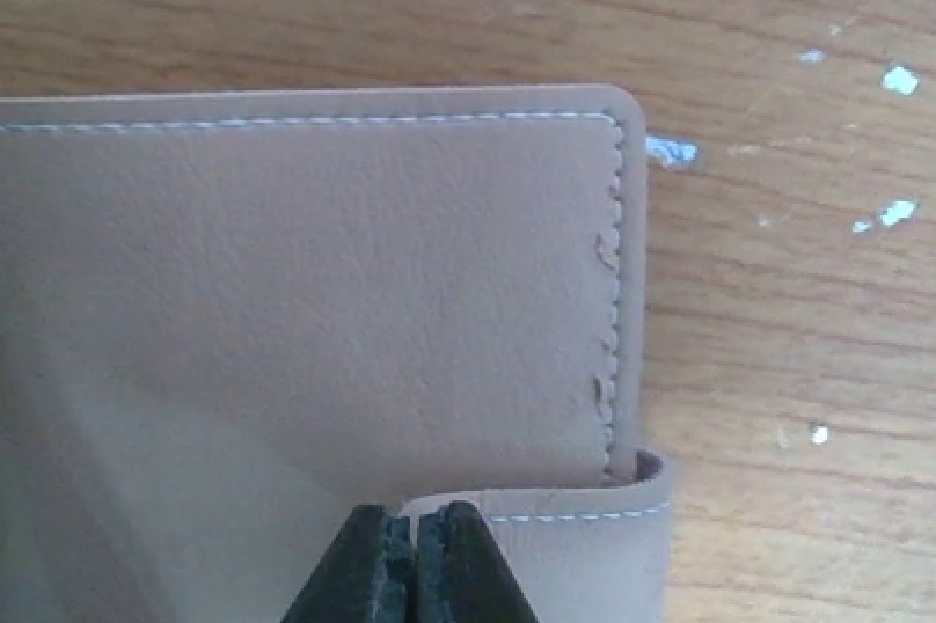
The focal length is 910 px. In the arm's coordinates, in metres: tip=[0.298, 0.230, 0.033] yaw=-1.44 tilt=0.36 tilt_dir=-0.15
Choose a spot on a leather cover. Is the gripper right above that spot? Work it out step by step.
Leather cover: at (262, 313)
Where the gripper would land: (403, 452)
Offset right in the picture ≈ -0.016 m
Offset up in the picture ≈ 0.023 m
Picture right, in the arm's axes = (cos(yaw), sin(yaw)) = (cos(-1.44), sin(-1.44)) = (0.130, -0.991)
Picture up, in the arm's axes = (-sin(yaw), cos(yaw)) = (0.991, 0.130)
Move = offset right × picture right + offset up × picture up = -0.016 × (0.130, -0.991) + 0.023 × (0.991, 0.130) = (0.021, 0.019) m
Target = tip + move = (0.298, 0.230) + (0.021, 0.019) = (0.319, 0.249) m
Length of the move = √(0.021² + 0.019²) = 0.028 m
Lined up (within 0.02 m)? 0.028 ≥ 0.02, so no
